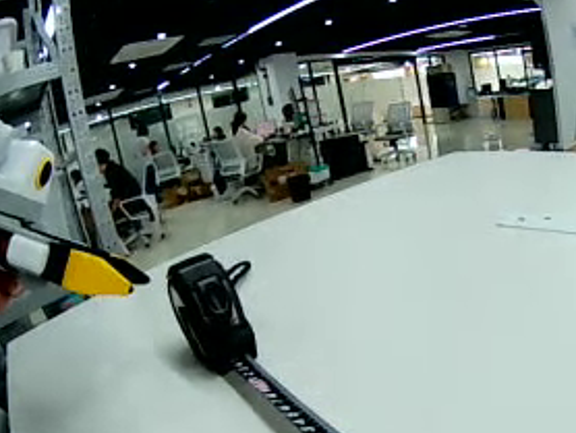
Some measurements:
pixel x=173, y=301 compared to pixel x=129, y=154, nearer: Pixel x=173, y=301
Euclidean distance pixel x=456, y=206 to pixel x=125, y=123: 5.7 metres
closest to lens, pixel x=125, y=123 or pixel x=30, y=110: Pixel x=30, y=110
